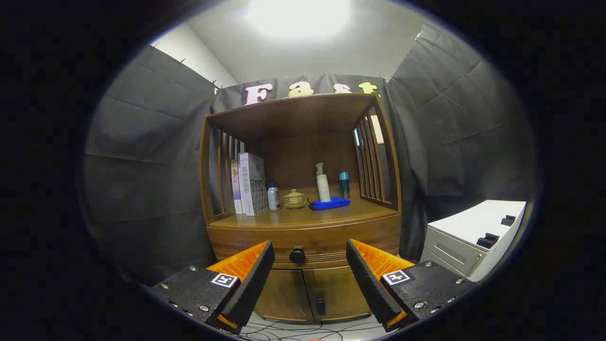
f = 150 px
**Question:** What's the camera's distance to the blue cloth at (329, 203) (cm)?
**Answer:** 53.6

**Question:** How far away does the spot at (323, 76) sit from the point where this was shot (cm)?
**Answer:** 143.3

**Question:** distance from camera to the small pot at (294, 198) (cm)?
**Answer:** 57.9

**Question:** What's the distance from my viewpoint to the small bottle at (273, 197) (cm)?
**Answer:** 56.9

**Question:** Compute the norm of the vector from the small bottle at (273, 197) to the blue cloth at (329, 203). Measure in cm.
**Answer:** 20.8

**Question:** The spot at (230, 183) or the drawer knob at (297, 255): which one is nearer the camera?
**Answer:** drawer knob at (297, 255)

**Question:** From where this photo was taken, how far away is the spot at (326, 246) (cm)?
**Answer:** 34.2

